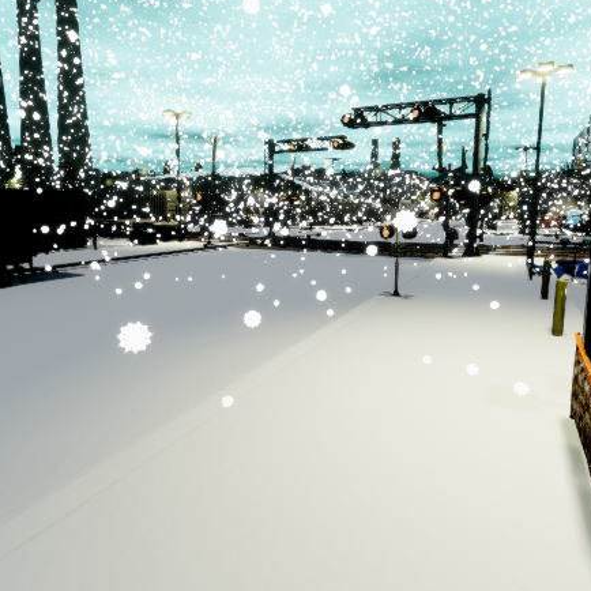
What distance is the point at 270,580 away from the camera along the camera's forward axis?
10.6 ft

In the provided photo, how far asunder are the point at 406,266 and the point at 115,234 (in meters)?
30.3

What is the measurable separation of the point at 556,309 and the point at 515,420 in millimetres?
4675

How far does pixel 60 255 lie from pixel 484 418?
24.7m

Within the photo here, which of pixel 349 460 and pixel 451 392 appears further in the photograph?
pixel 451 392

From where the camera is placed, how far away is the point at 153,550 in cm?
351

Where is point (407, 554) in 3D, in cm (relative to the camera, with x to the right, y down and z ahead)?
(85, 196, 346)

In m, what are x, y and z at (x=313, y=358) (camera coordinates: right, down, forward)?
(0.32, 1.10, 7.80)

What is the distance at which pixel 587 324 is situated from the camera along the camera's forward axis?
18.5ft

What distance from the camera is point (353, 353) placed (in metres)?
8.10

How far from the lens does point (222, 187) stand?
231ft

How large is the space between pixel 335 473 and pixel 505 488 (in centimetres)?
160

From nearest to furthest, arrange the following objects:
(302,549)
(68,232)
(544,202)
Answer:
1. (302,549)
2. (68,232)
3. (544,202)

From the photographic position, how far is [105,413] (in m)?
6.31

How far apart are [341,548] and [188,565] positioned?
1.16 meters

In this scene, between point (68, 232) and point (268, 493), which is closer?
point (268, 493)

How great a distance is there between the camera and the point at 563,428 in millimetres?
5401

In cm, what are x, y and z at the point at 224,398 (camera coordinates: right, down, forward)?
(-92, 130, 570)

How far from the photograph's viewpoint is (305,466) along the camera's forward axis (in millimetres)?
4598

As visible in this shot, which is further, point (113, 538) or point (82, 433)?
point (82, 433)

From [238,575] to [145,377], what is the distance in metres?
4.88

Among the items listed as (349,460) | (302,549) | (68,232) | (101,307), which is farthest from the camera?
(68,232)

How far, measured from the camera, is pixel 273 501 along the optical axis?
406cm
